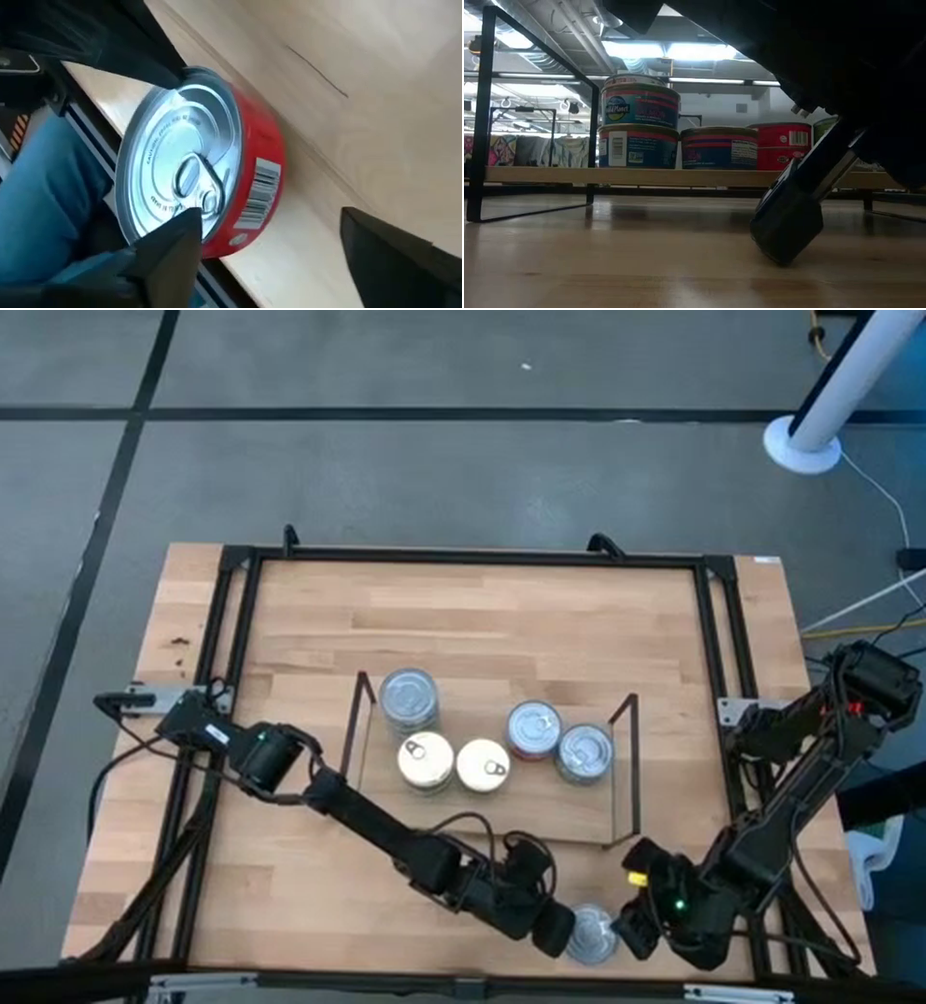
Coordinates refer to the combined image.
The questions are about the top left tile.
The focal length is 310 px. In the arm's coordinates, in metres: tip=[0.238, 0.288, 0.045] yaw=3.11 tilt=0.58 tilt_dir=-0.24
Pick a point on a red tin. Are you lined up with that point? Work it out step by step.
Red tin: pixel (204, 182)
Where the gripper would land: (328, 184)
Error right in the image ≈ -0.036 m
Error up in the image ≈ 0.008 m
Image right, in the arm's axes = (cos(yaw), sin(yaw)) = (cos(3.11), sin(3.11)) = (-1.000, 0.032)
Image up, in the arm's axes = (-sin(yaw), cos(yaw)) = (-0.032, -1.000)
Move = error right × image right + error up × image up = -0.036 × (-1.000, 0.032) + 0.008 × (-0.032, -1.000) = (0.036, -0.009) m
Goal = tip + move = (0.238, 0.288) + (0.036, -0.009) = (0.274, 0.279) m
Distance to move = √(0.036² + (-0.009)²) = 0.037 m
Lined up (within 0.02 m)? 0.037 ≥ 0.02, so no
